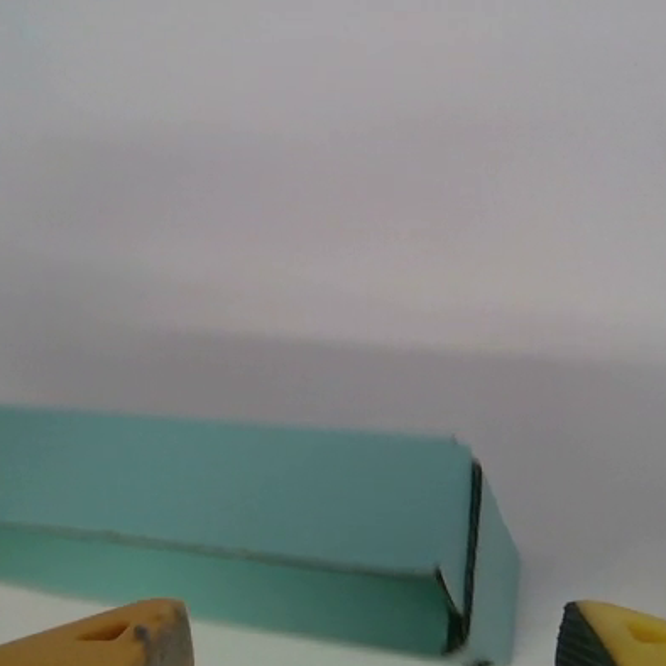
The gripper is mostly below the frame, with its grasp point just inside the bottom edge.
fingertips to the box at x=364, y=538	0.047 meters.
